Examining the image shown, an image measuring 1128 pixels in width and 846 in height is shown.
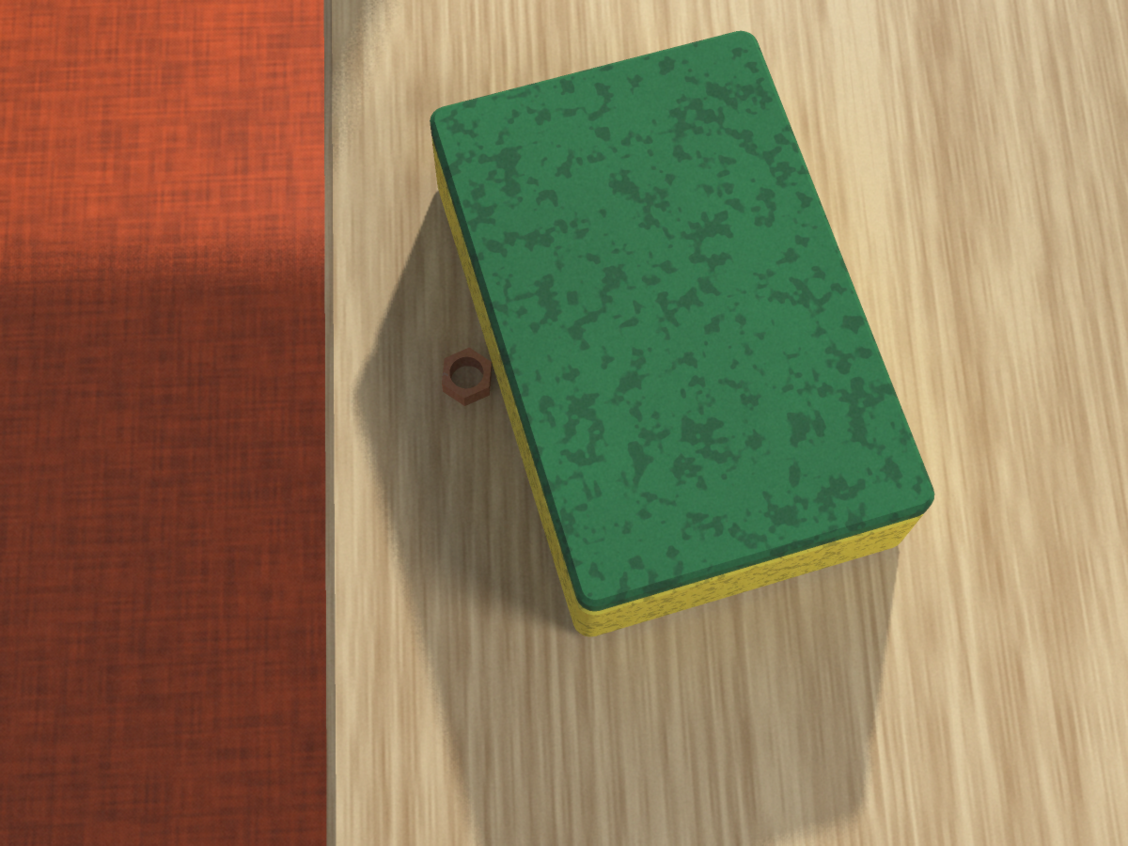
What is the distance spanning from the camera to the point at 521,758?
0.313 metres

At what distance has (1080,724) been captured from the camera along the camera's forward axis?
0.317 meters

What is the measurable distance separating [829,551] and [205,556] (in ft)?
2.561

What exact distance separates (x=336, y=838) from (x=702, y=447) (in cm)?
10.0

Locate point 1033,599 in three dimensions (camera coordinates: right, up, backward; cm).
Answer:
(9.3, -3.5, -32.5)

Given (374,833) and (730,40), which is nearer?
(374,833)

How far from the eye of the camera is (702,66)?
0.330 m

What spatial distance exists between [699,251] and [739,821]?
109 mm

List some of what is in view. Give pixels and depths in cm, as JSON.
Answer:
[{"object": "nut", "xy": [463, 361], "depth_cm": 33.7}]

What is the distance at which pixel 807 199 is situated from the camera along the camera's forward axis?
32.1cm

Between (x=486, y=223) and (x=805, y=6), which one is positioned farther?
(x=805, y=6)

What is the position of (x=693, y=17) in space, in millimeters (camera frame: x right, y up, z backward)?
(29, 91, -368)

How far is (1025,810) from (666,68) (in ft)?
0.527

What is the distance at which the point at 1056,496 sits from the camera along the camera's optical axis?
332 millimetres

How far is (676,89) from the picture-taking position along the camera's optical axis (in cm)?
32.8

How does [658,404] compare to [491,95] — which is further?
[491,95]

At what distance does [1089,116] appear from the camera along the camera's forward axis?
361mm

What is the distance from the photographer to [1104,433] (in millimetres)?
337
